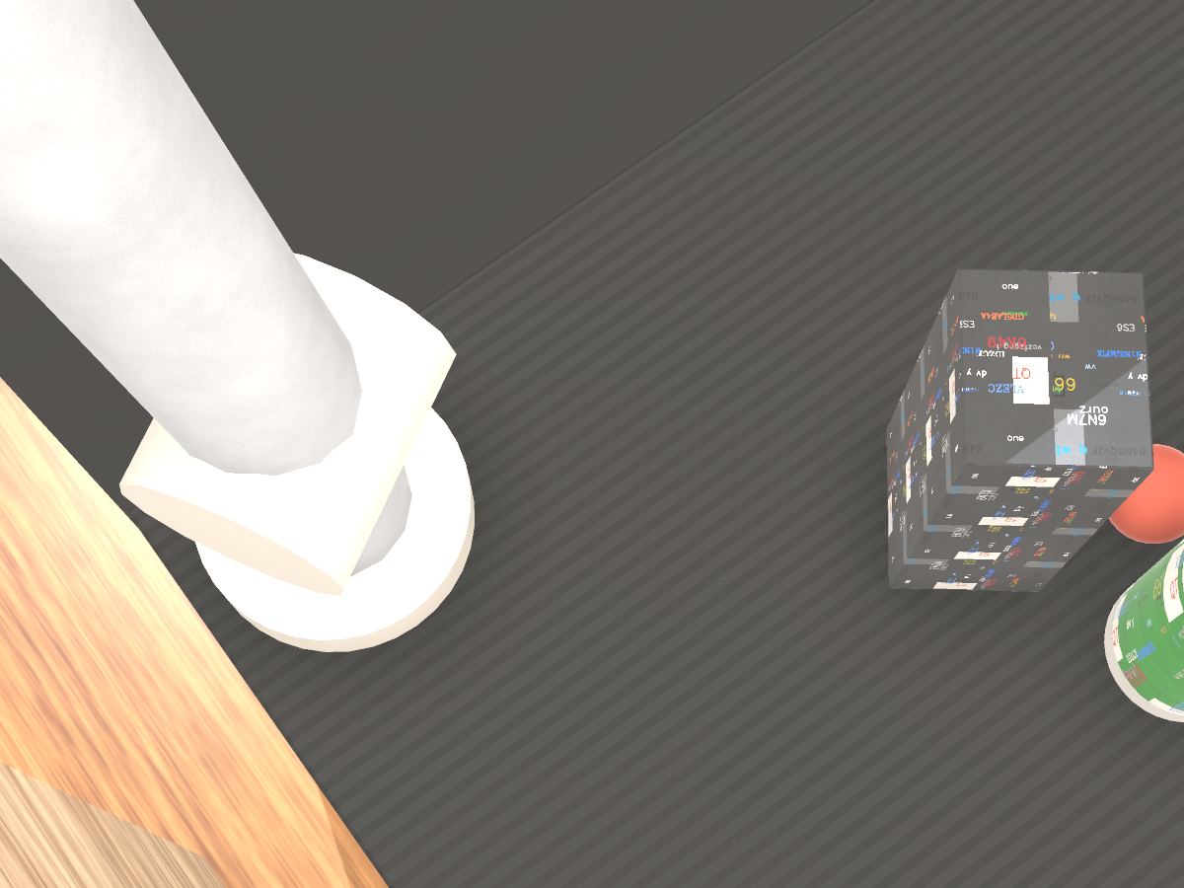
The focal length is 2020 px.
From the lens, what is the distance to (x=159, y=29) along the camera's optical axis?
732mm

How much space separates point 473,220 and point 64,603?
0.804 m

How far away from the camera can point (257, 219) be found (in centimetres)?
59.7

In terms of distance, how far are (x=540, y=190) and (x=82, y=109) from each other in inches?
24.67

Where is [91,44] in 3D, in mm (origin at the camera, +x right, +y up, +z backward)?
(-117, 93, -473)

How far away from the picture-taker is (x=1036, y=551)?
80.6 centimetres

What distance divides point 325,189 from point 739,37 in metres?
0.286

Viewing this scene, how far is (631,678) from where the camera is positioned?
0.869 metres

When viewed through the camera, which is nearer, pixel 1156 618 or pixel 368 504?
pixel 368 504

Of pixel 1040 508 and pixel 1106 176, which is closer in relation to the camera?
pixel 1040 508

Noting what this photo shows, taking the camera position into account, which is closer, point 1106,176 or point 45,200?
point 45,200

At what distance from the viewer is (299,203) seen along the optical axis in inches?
36.35

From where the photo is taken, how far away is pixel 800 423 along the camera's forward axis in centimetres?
90.1

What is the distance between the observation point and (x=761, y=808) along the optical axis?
0.852 meters

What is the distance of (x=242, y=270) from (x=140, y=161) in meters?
0.079

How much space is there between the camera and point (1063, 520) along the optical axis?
76.0cm

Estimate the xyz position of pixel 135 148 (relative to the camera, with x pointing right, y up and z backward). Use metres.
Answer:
(-0.115, 0.074, -0.509)

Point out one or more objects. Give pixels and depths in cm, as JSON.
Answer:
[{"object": "box", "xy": [1017, 428], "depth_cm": 69.5}]
